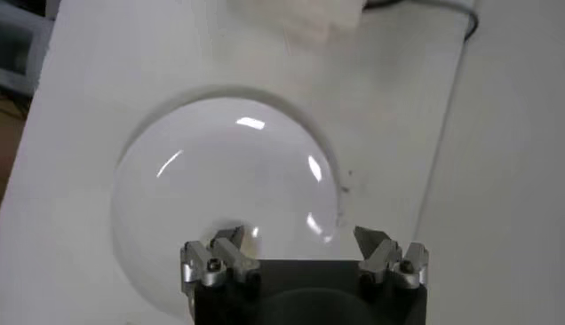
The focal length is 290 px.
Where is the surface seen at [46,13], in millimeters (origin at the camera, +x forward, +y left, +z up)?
(768, 618, 389)

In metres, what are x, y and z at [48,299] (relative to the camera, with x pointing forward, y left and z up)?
(0.381, 0.306, -0.179)

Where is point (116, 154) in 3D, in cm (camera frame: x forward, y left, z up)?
(39.1, 22.2, 1.0)

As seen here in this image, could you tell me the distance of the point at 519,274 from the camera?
1.133 ft

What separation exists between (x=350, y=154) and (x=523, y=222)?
23.9 centimetres

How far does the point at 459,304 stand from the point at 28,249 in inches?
23.14

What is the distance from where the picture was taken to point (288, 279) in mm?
149

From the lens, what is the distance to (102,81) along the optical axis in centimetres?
38.3

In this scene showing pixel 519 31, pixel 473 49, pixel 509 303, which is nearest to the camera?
pixel 509 303

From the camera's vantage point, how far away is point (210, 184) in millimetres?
416

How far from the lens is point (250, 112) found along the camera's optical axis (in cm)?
40.5

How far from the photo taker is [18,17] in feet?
2.49

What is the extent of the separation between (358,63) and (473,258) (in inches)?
13.23

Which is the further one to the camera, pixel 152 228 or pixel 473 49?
pixel 473 49

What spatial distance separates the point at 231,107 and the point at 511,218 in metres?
0.40

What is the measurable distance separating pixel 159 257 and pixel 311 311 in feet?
1.12

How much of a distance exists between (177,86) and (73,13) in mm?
151

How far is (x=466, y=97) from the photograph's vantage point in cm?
48.3

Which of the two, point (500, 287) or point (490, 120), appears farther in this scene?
point (490, 120)

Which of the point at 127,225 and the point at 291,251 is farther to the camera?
the point at 291,251

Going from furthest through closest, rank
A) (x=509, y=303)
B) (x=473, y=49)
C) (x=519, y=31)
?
(x=473, y=49), (x=519, y=31), (x=509, y=303)

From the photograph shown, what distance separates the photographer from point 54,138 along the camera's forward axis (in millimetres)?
373

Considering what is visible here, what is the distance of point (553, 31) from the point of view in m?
0.37
